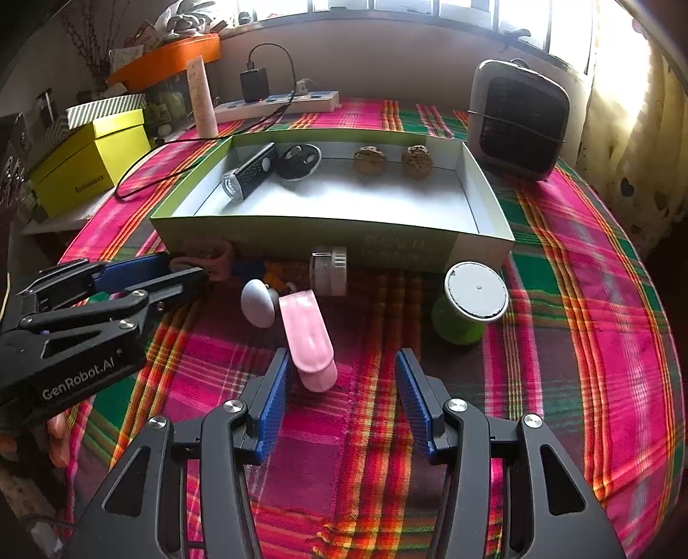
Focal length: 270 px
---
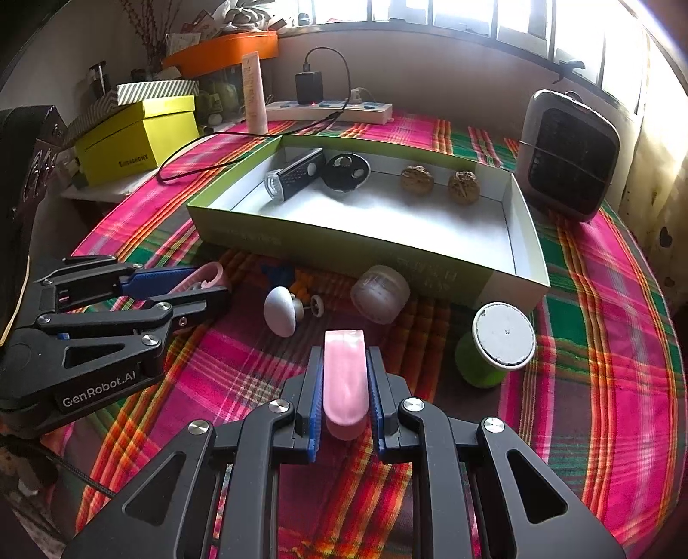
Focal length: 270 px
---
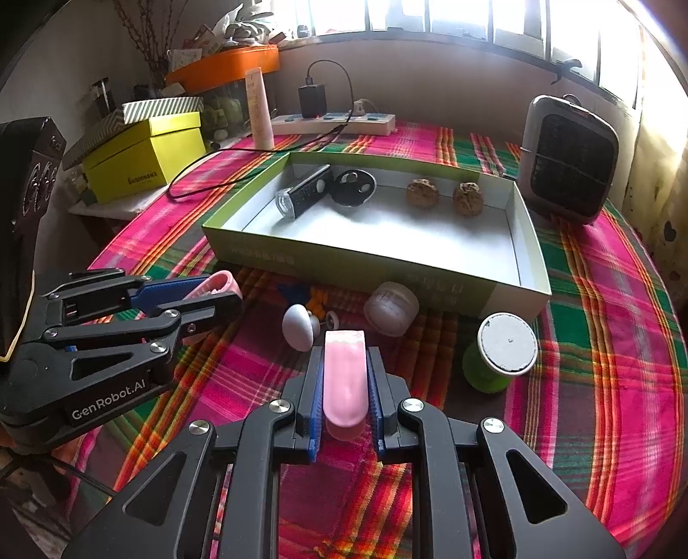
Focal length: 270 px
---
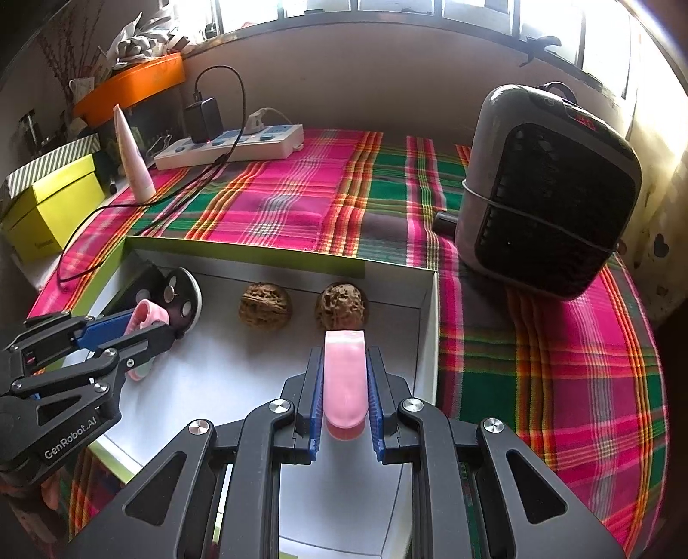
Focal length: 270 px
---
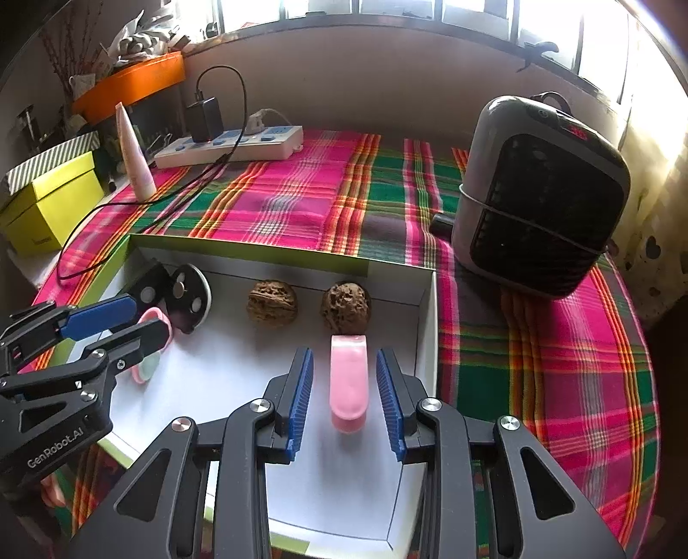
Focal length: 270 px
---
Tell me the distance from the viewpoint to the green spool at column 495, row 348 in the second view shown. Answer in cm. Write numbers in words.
Ten centimetres.
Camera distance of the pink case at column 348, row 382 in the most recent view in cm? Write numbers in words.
Eleven centimetres.
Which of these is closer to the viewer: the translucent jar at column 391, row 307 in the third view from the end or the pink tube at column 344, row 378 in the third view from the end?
The pink tube.
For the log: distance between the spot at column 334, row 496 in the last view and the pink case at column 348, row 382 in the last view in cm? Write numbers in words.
Six centimetres.
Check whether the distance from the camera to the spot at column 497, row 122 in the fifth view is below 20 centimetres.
Yes.
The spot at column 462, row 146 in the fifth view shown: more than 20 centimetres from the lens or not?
Yes.
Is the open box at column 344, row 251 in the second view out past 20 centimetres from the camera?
No.
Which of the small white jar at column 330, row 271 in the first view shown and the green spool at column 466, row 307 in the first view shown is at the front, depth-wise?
The green spool.
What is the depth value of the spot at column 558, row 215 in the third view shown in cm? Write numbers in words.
Twenty-two centimetres.
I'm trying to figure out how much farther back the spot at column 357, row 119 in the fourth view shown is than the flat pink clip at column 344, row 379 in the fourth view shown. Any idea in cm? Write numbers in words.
Thirty centimetres.
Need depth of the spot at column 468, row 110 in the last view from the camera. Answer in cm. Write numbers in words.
Thirty-four centimetres.
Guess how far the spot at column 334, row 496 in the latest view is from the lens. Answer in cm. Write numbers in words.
Ten centimetres.
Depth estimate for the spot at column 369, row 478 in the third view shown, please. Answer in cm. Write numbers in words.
Ten centimetres.
